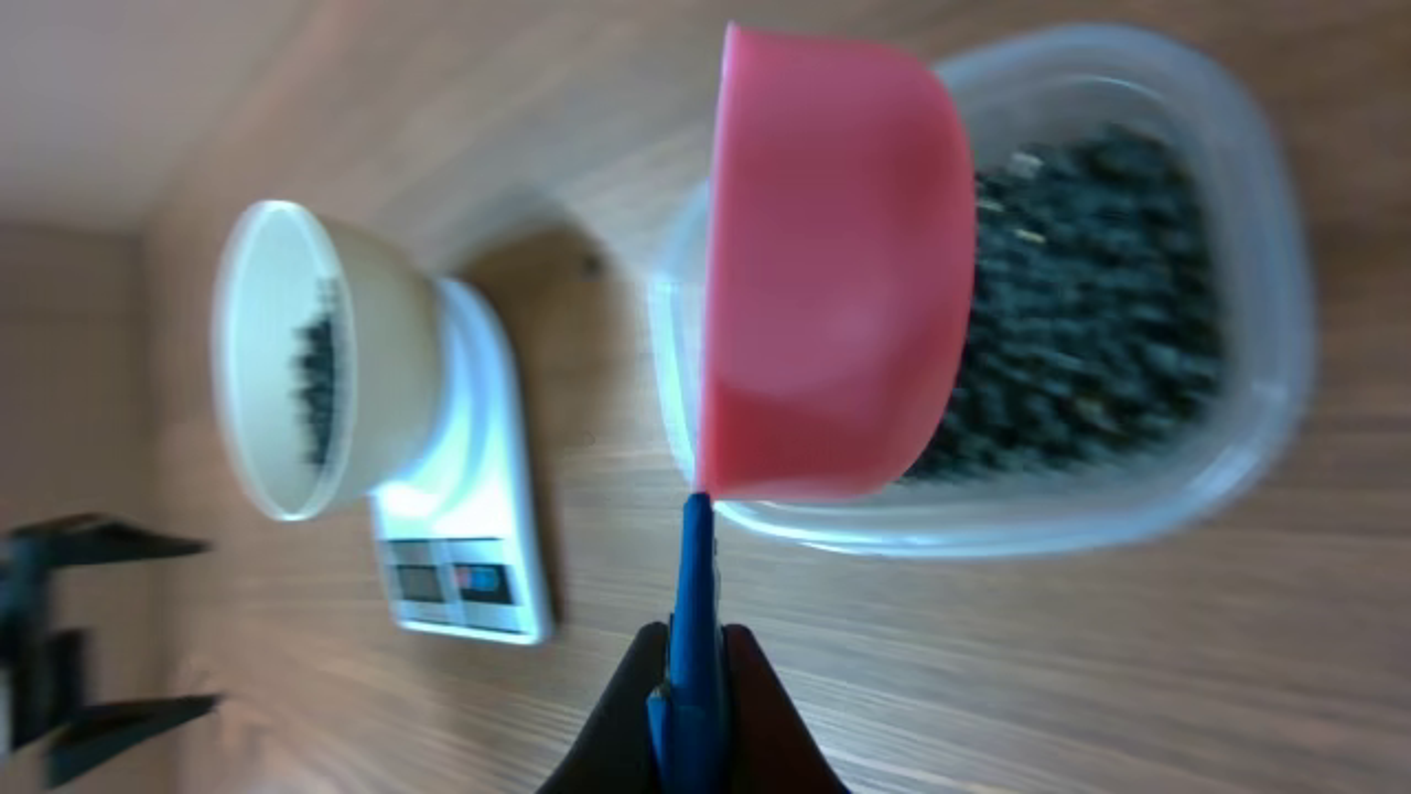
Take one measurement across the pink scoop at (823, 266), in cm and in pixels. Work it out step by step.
Physical size ≈ 3.6 cm
Opposite edges: (710, 260), (970, 274)
Size in the image = √((970 − 710)² + (274 − 260)²) = 260 px
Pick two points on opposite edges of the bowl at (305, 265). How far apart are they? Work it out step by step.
Physical size ≈ 14.0 cm
Opposite edges: (327, 219), (327, 510)
Size in the image = 510 − 219 = 291 px
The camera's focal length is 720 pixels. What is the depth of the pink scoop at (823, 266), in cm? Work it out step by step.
Depth = focal length × physical size ÷ size in the image = 720 × 3.6 ÷ 260 = 10.0 cm
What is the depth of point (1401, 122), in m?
0.18
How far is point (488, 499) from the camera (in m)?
0.40
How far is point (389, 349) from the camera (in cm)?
34.8
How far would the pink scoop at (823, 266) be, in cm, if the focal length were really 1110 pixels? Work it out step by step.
Depth = focal length × physical size ÷ size in the image = 1110 × 3.6 ÷ 260 = 15.4 cm
